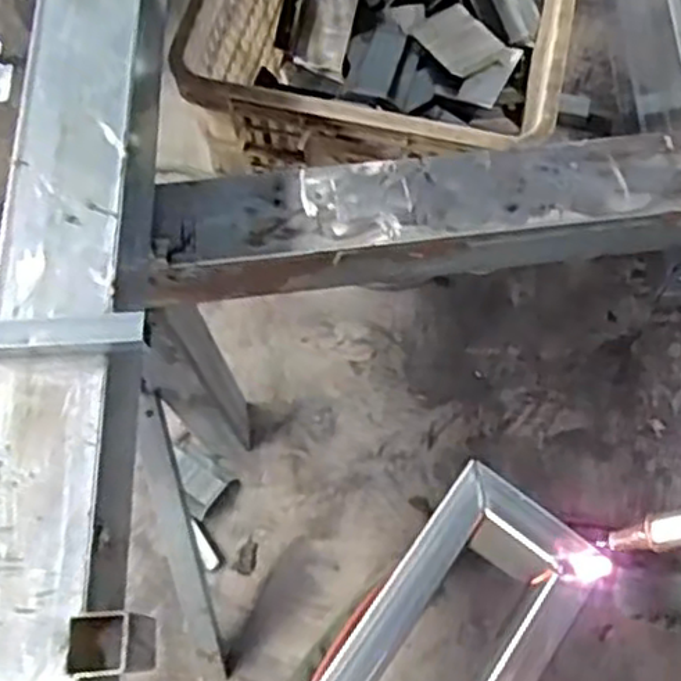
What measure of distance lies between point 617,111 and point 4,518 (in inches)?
51.22

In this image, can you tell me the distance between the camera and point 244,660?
1184 mm

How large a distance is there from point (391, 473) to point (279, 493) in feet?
0.54

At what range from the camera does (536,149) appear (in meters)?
0.72

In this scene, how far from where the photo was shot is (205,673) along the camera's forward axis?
117.6 centimetres

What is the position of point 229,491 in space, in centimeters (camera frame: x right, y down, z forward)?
(-15.6, 21.6, 126.7)

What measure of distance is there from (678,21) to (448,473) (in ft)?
2.36

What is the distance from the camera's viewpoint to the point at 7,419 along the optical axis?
1.802 feet

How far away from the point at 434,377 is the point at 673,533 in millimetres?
943

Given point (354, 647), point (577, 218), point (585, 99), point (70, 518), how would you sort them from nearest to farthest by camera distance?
point (354, 647) → point (70, 518) → point (577, 218) → point (585, 99)

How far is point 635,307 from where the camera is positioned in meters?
1.34

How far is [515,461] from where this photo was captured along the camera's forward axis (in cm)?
127.7

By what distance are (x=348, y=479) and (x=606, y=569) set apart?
2.897 feet

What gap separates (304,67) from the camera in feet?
3.42

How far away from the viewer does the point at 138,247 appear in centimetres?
67.3

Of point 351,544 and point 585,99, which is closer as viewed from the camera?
point 351,544

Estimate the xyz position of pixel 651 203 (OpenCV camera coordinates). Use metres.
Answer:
(0.264, -0.116, 0.696)

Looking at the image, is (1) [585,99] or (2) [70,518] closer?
(2) [70,518]

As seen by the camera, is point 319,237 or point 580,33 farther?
point 580,33

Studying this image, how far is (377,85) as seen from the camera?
0.98m

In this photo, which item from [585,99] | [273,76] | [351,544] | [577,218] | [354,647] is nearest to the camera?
[354,647]

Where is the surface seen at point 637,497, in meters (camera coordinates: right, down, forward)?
(0.433, 0.228, 1.223)

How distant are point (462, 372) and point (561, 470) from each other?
208 millimetres
